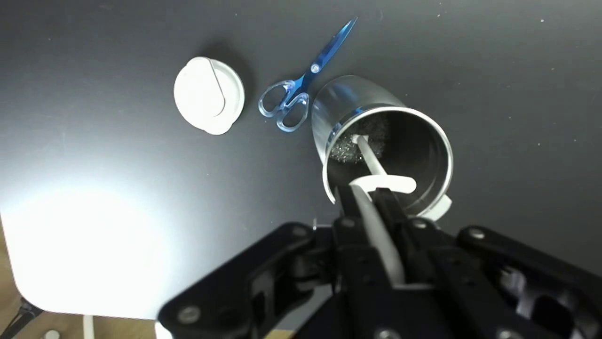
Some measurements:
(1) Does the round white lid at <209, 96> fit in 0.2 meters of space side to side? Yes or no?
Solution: yes
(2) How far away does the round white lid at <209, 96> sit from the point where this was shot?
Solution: 42.9 centimeters
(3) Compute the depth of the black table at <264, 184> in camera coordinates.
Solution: 48.3 centimeters
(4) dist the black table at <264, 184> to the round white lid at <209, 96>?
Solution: 13.9 centimeters
